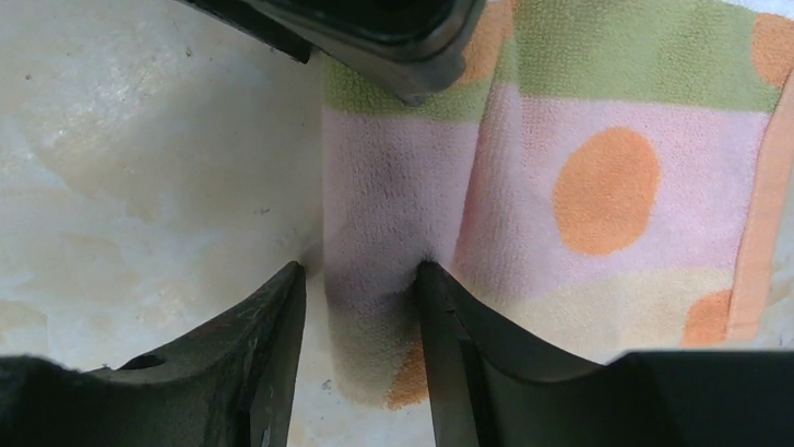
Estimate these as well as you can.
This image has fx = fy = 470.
Determine how far the end effector tips are from the pastel-striped towel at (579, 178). Round it. Tell me briefly.
Answer: Close to 8 cm.
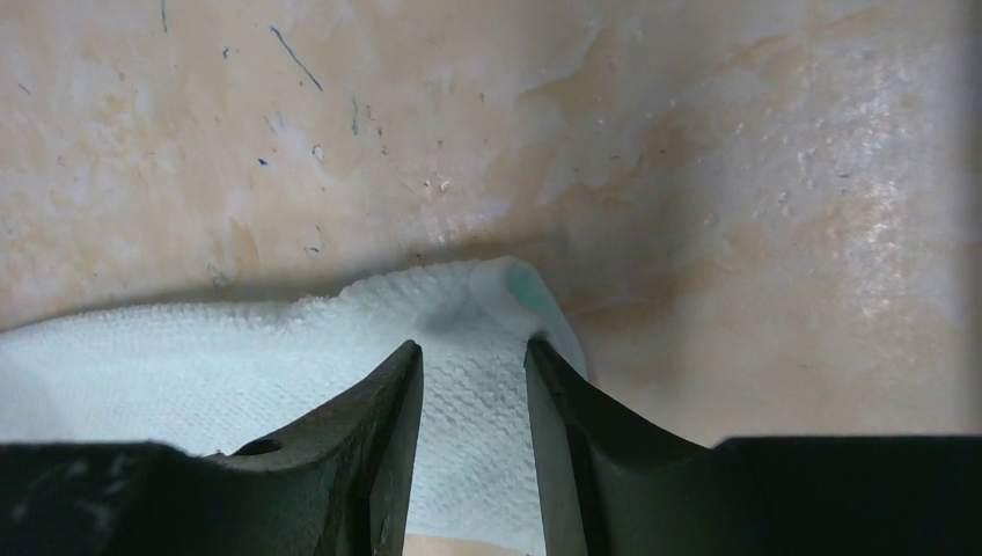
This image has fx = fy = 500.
Determine how far the end effector tips are from the towel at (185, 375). Round it. Tell me briefly.
Answer: Close to 16 cm.
